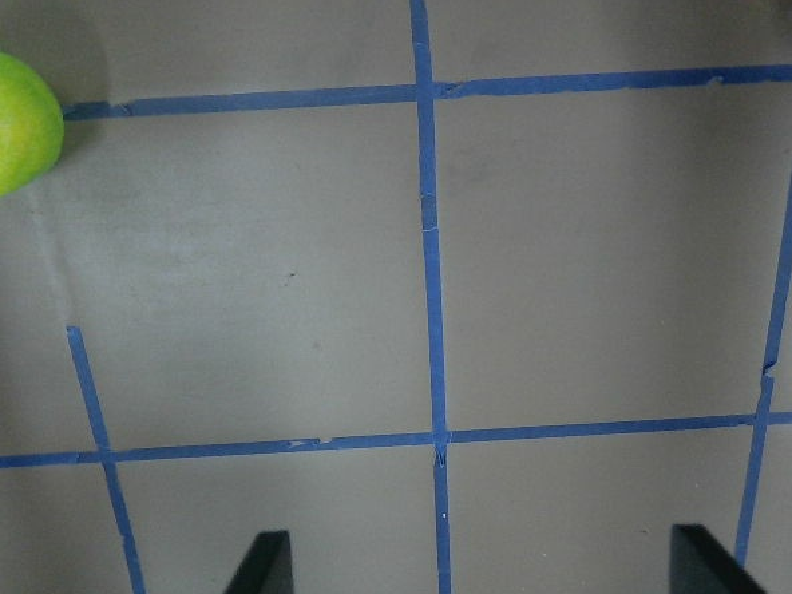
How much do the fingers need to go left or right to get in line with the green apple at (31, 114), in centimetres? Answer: left by 22.3 centimetres
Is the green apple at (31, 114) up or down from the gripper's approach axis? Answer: up
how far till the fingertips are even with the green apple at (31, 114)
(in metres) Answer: 0.182 metres
